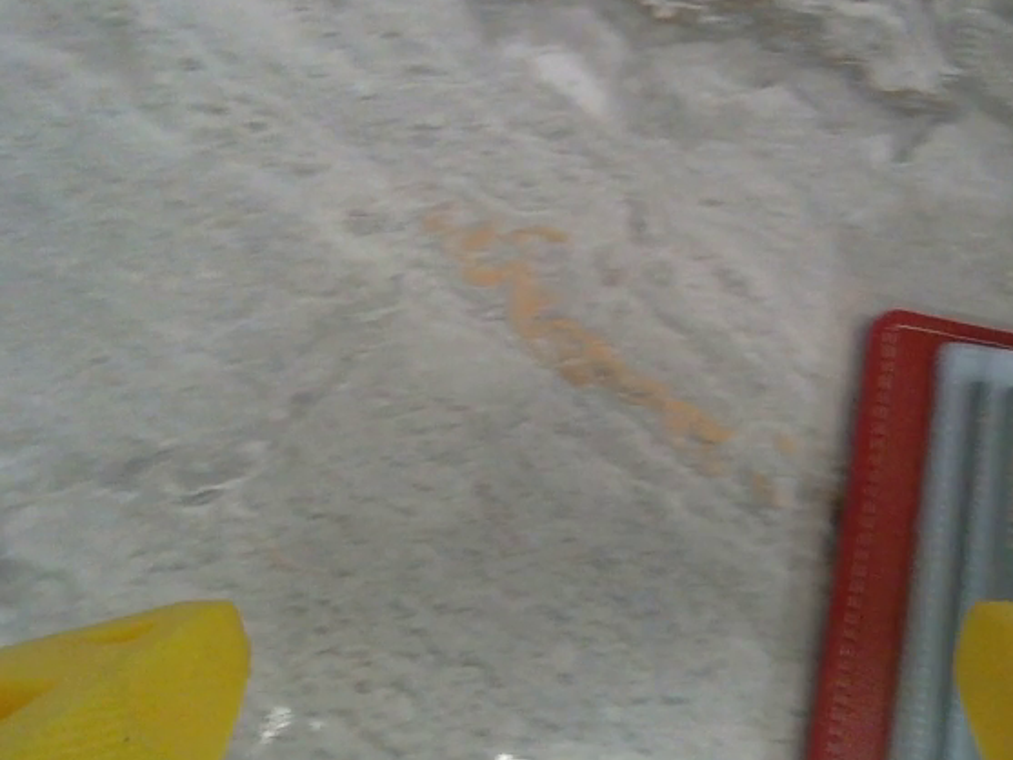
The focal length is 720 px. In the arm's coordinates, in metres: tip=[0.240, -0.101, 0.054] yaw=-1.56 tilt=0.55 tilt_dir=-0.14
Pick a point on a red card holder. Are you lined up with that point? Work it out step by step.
Red card holder: pixel (892, 435)
Where the gripper would land: (581, 582)
Gap right in the image ~ 0.060 m
Gap up in the image ~ 0.026 m
Image right, in the arm's axes = (cos(yaw), sin(yaw)) = (cos(-1.56), sin(-1.56)) = (0.011, -1.000)
Image up, in the arm's axes = (-sin(yaw), cos(yaw)) = (1.000, 0.011)
Move = gap right * image right + gap up * image up = 0.060 * (0.011, -1.000) + 0.026 * (1.000, 0.011) = (0.027, -0.060) m
Goal = tip + move = (0.240, -0.101) + (0.027, -0.060) = (0.267, -0.161) m
Length of the move = sqrt(0.027**2 + (-0.060)**2) = 0.066 m
Lined up (within 0.02 m)? 0.066 >= 0.02, so no
